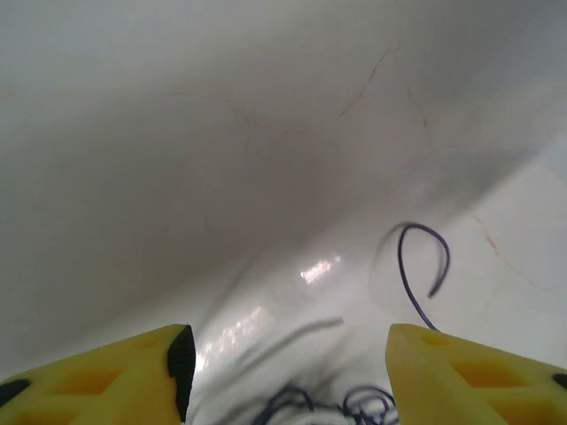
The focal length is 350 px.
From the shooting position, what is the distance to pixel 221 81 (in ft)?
0.383

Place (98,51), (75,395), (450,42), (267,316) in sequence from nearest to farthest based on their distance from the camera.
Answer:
(75,395) → (98,51) → (267,316) → (450,42)

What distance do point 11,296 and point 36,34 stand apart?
74 mm

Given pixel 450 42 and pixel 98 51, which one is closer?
pixel 98 51

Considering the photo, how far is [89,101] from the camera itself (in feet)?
0.335

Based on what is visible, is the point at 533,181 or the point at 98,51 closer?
the point at 98,51

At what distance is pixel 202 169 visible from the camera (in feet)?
0.384

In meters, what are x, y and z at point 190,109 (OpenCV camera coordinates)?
(-0.030, -0.034, 0.114)

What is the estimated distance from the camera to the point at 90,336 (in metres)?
0.108

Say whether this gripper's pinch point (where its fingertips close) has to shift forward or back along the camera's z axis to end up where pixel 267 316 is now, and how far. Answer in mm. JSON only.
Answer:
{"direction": "forward", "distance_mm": 38}

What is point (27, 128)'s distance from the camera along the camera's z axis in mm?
97

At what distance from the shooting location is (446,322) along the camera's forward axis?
171mm

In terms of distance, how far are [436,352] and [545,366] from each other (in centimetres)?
2.0

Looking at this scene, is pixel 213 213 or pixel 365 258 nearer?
pixel 213 213

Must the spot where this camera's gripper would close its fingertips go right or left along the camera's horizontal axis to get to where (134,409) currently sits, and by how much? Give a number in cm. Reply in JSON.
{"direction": "left", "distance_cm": 2.8}

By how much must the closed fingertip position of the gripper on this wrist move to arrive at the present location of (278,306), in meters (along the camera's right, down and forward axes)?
(-0.004, 0.001, 0.040)

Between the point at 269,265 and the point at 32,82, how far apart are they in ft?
0.303

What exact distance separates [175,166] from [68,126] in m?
0.032

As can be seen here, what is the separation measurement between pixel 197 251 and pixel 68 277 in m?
0.039

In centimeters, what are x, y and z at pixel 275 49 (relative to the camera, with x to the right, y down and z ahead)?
(-0.3, -5.8, 12.4)

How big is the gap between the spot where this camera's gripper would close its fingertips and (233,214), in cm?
4.9

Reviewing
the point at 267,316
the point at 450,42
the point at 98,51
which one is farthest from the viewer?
the point at 450,42

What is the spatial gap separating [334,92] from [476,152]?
84 millimetres

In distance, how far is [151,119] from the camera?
0.109 meters

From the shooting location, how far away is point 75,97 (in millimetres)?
101

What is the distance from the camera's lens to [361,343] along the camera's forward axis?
0.496 ft

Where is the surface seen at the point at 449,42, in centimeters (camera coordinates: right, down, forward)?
(7.5, -7.6, 15.6)
